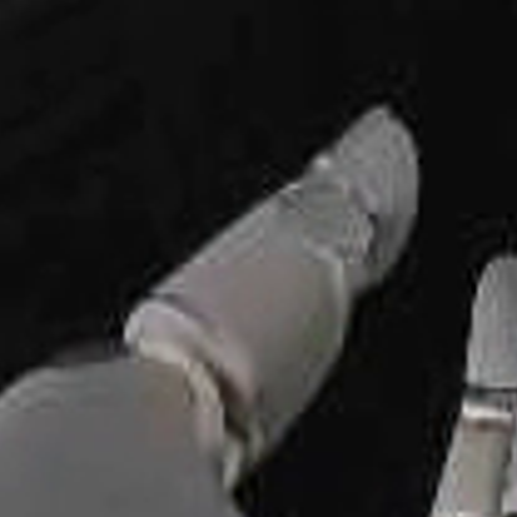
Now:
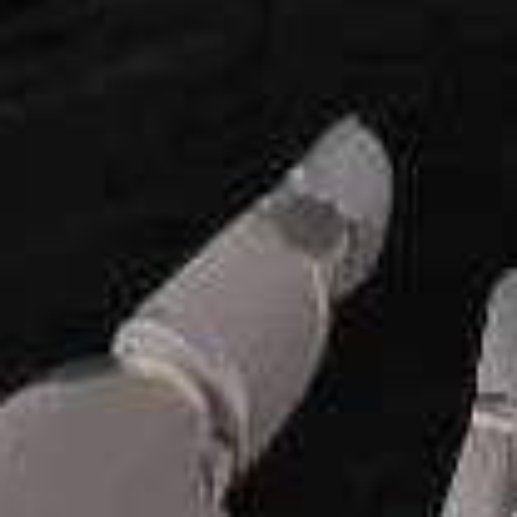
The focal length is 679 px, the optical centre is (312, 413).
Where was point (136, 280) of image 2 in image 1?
[26, 215]
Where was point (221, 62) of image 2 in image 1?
out of view
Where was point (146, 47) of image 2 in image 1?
out of view
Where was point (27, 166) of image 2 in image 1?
out of view
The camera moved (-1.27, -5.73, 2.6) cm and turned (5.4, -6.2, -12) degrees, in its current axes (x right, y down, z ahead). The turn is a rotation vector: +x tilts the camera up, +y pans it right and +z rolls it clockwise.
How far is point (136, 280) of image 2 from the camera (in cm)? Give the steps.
Match in image 1: (26, 215)
Lens distortion: too large to triangulate
Estimated depth ≈ 94.0 cm
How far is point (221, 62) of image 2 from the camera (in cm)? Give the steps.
Match in image 1: out of view, so can't triangulate
Estimated depth ≈ 109.3 cm
